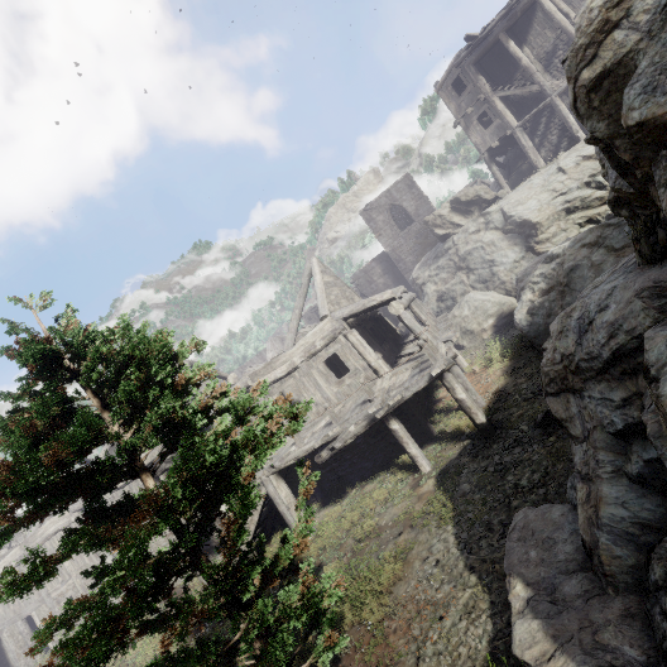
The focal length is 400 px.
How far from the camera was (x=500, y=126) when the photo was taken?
24987 mm

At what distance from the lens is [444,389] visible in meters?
18.6

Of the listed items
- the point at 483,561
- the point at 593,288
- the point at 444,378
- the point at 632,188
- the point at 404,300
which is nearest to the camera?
the point at 632,188

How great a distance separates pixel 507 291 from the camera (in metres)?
21.5

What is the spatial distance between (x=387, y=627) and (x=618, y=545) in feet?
16.1

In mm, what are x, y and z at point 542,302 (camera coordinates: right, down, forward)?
(7010, -1081, 14026)

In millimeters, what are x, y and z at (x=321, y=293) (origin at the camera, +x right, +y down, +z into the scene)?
(-541, -1676, 16653)

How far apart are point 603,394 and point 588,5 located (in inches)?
194

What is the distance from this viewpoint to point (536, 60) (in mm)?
24206

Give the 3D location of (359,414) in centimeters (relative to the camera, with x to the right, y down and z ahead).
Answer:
(78, 255, 1301)

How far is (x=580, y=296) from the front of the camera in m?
7.62

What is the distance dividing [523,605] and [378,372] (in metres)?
9.49

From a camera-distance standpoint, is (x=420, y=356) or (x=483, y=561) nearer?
(x=483, y=561)

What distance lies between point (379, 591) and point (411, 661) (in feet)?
6.89

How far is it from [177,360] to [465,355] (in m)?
17.0

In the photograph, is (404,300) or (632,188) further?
(404,300)

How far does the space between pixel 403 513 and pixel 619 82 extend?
10522mm

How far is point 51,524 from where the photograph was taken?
20.6 metres

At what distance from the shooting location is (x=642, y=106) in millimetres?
3513

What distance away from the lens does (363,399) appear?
14.3 meters

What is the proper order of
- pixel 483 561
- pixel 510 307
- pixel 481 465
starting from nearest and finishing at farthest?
1. pixel 483 561
2. pixel 481 465
3. pixel 510 307

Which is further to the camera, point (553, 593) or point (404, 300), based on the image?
point (404, 300)

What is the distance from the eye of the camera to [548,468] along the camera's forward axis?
29.9ft
